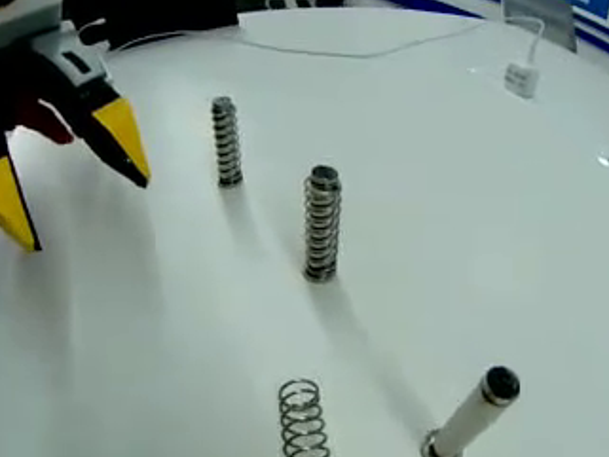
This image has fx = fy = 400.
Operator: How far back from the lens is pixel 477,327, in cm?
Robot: 17.3cm
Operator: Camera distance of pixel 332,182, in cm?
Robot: 15.9cm
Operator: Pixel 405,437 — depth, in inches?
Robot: 5.2in
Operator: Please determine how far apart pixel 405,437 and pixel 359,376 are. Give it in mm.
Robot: 32mm
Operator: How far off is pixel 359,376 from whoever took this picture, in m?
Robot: 0.154m
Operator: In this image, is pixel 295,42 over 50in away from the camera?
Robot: No
